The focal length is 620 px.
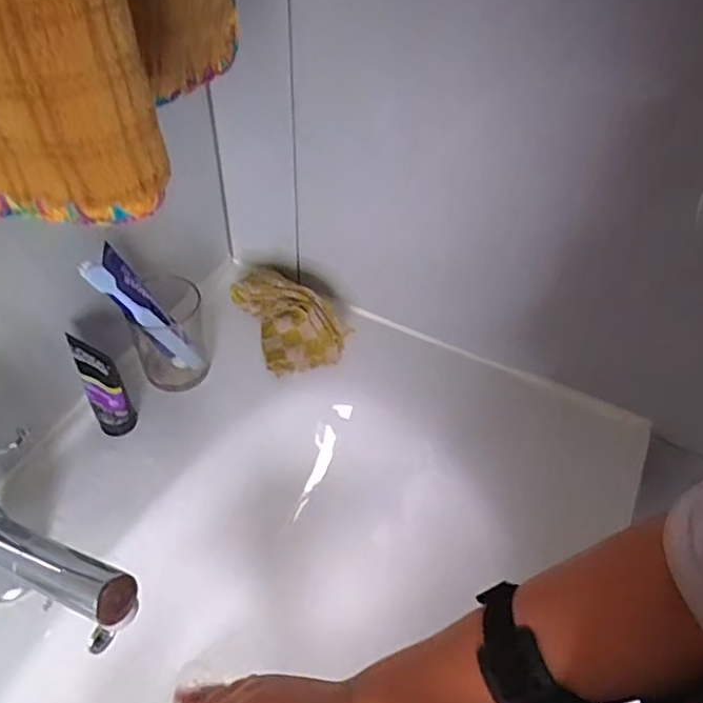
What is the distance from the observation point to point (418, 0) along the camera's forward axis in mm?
436

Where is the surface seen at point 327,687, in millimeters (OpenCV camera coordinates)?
(-16, 225, 415)

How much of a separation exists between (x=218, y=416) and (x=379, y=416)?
0.555ft

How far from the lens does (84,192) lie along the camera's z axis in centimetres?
18.4

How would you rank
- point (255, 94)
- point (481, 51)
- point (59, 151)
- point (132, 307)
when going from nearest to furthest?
1. point (59, 151)
2. point (481, 51)
3. point (132, 307)
4. point (255, 94)

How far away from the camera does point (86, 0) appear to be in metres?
0.155

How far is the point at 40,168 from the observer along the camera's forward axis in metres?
0.181

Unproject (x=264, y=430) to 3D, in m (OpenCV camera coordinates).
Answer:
(-0.090, 0.082, 0.641)

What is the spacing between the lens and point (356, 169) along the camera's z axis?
633mm

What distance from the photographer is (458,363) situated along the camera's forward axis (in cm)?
66.3

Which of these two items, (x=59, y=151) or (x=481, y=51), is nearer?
(x=59, y=151)

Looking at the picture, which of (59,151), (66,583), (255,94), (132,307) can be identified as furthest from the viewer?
(255,94)

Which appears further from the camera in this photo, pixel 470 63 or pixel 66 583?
pixel 470 63

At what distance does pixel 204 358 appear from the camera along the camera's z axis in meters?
0.633

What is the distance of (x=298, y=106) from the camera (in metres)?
0.585

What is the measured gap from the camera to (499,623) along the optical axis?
34.9 centimetres

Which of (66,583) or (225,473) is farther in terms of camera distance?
(225,473)

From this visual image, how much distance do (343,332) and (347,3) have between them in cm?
29.6

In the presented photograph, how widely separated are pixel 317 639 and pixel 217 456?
0.718 ft

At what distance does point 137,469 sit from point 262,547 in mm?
153

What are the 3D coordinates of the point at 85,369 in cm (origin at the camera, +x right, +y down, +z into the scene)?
(-23.0, 1.6, 53.6)

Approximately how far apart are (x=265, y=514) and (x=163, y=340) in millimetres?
210

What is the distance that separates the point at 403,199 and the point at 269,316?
0.622 feet
